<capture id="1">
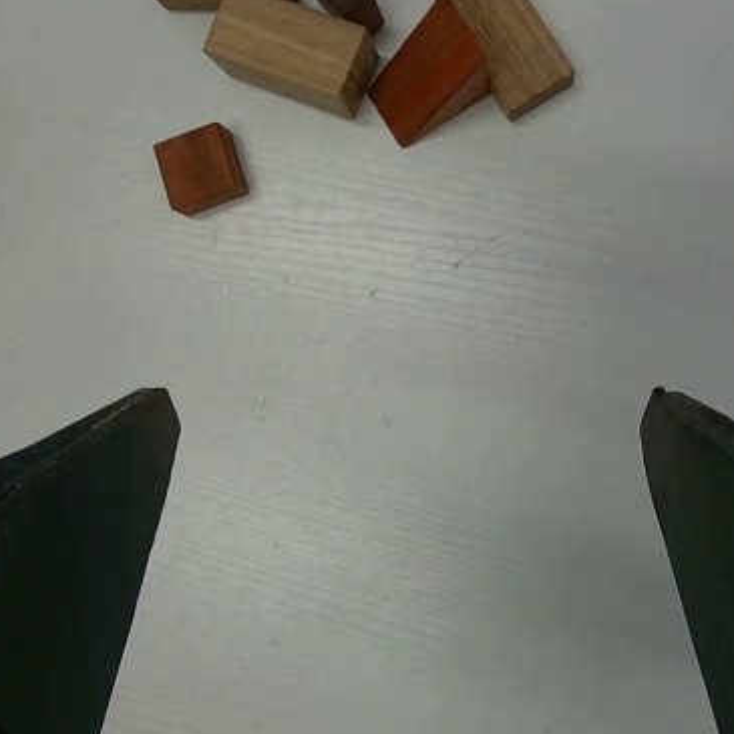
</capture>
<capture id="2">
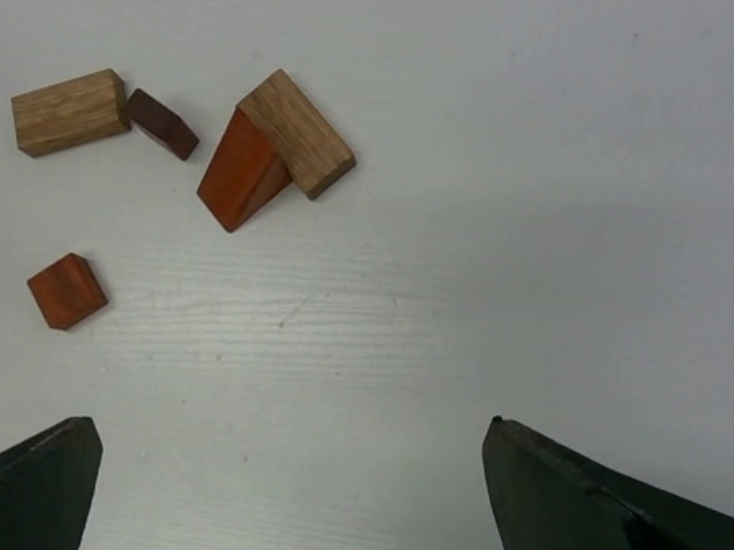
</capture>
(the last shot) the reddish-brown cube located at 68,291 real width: 3.3 cm
